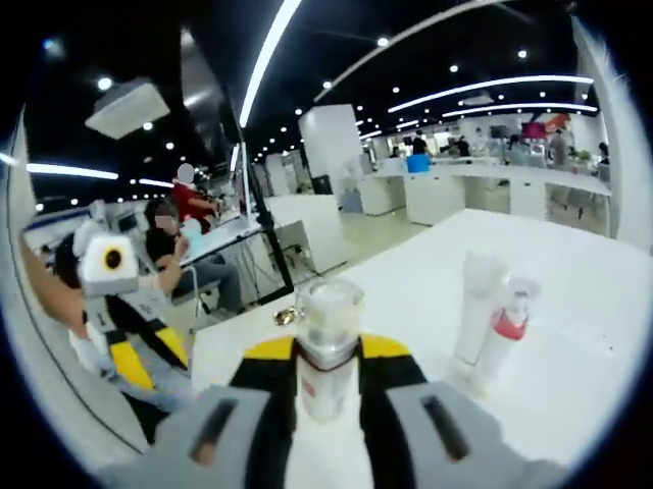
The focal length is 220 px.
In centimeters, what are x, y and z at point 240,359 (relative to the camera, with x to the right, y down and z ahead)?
(-17.2, 23.1, 35.1)

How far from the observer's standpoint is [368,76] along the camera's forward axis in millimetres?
3109

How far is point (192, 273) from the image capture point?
4.139 ft

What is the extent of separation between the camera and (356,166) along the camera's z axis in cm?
381.6

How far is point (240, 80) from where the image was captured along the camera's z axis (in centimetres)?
228.4

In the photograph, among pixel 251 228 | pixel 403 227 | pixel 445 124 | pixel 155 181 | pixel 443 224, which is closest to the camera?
pixel 251 228

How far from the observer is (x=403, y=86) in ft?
11.631

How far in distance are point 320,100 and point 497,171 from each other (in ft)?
12.462

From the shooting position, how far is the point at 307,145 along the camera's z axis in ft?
15.377

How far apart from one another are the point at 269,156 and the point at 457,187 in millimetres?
4582

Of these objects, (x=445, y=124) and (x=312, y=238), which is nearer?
(x=312, y=238)

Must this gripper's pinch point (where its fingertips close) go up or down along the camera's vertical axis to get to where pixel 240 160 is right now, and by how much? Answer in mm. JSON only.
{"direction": "up", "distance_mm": 297}

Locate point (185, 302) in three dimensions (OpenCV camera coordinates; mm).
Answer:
(-1037, 437, 1263)

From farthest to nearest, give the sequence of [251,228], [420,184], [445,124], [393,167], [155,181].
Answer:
[445,124] → [155,181] → [393,167] → [420,184] → [251,228]

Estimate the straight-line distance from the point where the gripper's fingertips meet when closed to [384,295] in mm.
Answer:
356

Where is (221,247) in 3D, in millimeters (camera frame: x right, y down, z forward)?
(-294, 13, 544)

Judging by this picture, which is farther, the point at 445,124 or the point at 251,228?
the point at 445,124

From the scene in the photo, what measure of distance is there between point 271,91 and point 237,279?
3389 millimetres

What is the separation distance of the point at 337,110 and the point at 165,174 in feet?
15.150

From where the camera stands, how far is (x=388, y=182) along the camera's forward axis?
3.610 metres

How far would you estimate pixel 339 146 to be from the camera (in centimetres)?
433.4

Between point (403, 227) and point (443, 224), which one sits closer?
point (443, 224)

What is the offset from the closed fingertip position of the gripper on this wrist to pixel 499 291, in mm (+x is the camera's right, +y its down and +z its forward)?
(158, -6, 28)

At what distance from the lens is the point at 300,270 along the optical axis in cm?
225.1

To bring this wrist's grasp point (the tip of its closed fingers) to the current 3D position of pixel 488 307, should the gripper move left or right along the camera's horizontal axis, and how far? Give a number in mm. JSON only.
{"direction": "right", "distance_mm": 155}

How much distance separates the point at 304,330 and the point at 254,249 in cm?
182.7

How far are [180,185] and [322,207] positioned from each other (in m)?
1.643
